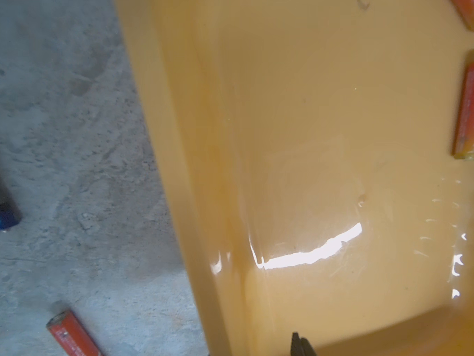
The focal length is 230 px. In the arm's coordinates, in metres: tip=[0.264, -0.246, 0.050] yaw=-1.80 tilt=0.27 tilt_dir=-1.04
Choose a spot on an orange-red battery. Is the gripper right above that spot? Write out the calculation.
Orange-red battery: pixel (63, 326)
Going straight down, the gripper lands at: (254, 294)
Error right in the image ≈ -0.095 m
Error up in the image ≈ -0.008 m
Image right, in the arm's axes = (cos(yaw), sin(yaw)) = (cos(-1.80), sin(-1.80)) = (-0.227, -0.974)
Image up, in the arm's axes = (-sin(yaw), cos(yaw)) = (0.974, -0.227)
Move = error right × image right + error up × image up = -0.095 × (-0.227, -0.974) + (-0.008) × (0.974, -0.227) = (0.014, 0.094) m
New position = tip + move = (0.264, -0.246) + (0.014, 0.094) = (0.278, -0.152) m
Length of the move = √(0.014² + 0.094²) = 0.095 m
Lined up (within 0.02 m)? 0.095 ≥ 0.02, so no
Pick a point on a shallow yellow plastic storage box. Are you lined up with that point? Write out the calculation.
Shallow yellow plastic storage box: pixel (432, 263)
Going straight down, the gripper lands at: (254, 294)
Error right in the image ≈ 0.110 m
Error up in the image ≈ 0.006 m
Image right, in the arm's axes = (cos(yaw), sin(yaw)) = (cos(-1.80), sin(-1.80)) = (-0.227, -0.974)
Image up, in the arm's axes = (-sin(yaw), cos(yaw)) = (0.974, -0.227)
Move = error right × image right + error up × image up = 0.110 × (-0.227, -0.974) + 0.006 × (0.974, -0.227) = (-0.019, -0.109) m
New position = tip + move = (0.264, -0.246) + (-0.019, -0.109) = (0.245, -0.355) m
Length of the move = √((-0.019)² + (-0.109)²) = 0.111 m
Lined up (within 0.02 m)? 0.111 ≥ 0.02, so no
